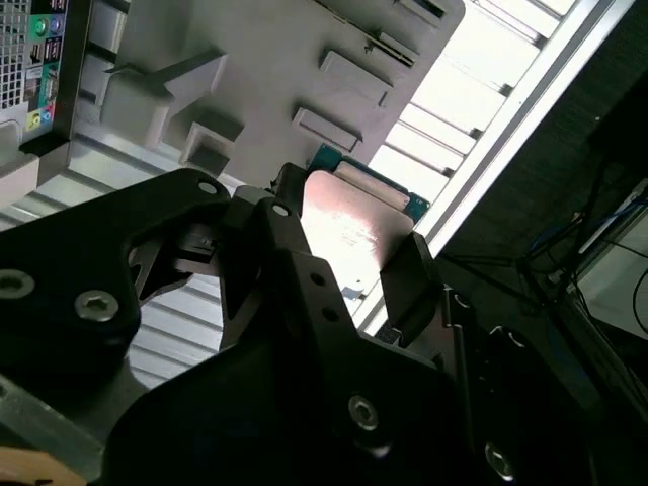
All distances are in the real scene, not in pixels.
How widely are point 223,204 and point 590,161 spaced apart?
1374 millimetres

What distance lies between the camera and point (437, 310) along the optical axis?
0.379ft

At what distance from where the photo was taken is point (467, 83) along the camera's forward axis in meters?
0.317

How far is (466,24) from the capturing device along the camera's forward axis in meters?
0.295

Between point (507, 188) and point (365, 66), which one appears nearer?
point (365, 66)

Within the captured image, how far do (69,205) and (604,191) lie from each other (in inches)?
53.84

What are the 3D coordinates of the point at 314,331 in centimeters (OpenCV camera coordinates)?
(-0.1, 1.6, 7.1)

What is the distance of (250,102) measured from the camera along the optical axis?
32.6 cm

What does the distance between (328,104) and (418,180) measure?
10.7 centimetres

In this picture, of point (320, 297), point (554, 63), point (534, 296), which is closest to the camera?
point (320, 297)

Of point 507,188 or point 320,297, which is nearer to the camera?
point 320,297

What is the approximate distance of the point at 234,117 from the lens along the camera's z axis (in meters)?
0.333

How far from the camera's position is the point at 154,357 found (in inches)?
19.57

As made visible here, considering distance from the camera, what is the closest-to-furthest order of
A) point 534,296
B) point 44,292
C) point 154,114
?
1. point 44,292
2. point 154,114
3. point 534,296

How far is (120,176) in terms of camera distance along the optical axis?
370 mm

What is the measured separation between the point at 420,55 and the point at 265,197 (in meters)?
0.245

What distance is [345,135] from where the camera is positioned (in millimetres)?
324

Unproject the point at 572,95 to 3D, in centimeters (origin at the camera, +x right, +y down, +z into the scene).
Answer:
(68.3, -39.7, 108.5)

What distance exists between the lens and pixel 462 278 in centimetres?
140.2

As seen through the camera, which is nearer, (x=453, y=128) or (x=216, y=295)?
(x=453, y=128)

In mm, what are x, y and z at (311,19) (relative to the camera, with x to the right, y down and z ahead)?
(-8, -162, 293)

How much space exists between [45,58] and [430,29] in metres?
0.280

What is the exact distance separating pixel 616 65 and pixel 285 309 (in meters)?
1.326
